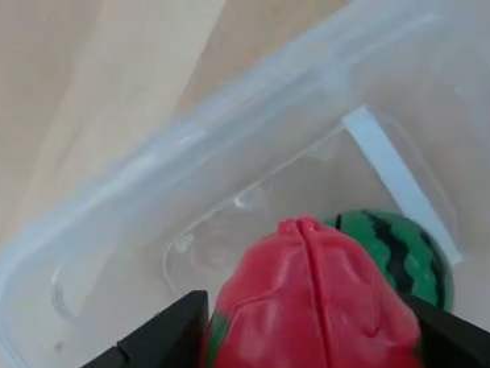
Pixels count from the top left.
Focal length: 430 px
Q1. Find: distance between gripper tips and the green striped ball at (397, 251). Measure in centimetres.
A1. 5.3

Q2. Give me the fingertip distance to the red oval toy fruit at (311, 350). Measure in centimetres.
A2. 3.3

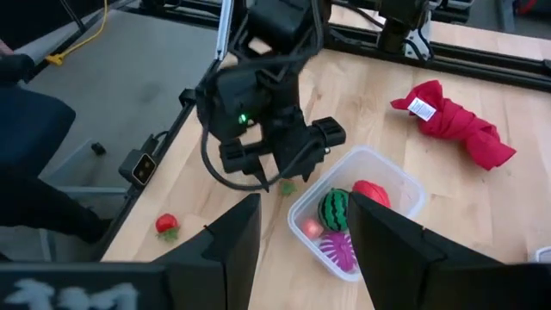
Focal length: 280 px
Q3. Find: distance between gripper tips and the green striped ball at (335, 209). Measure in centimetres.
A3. 29.6

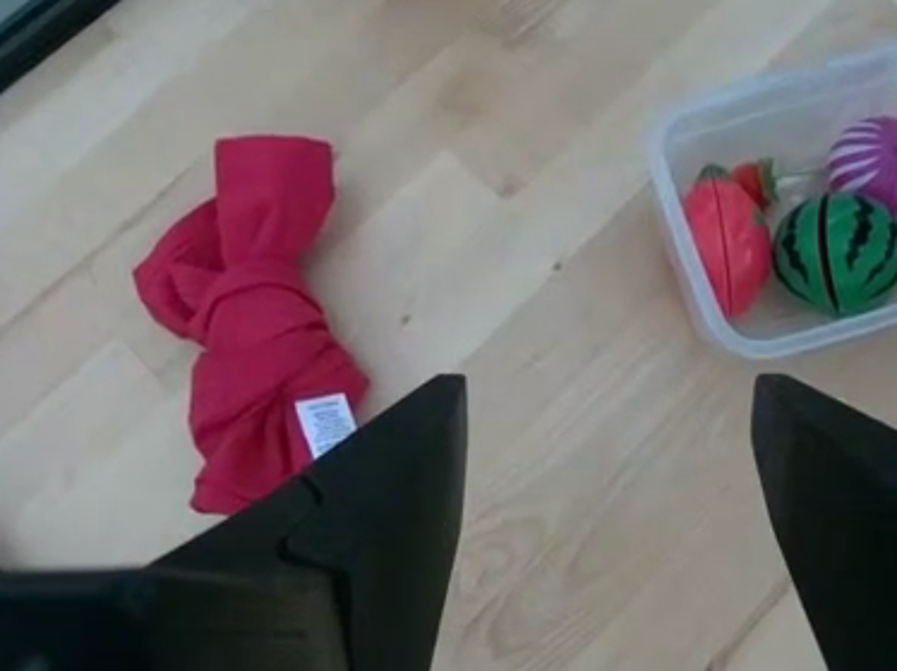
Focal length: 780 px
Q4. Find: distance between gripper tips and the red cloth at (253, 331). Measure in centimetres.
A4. 28.3

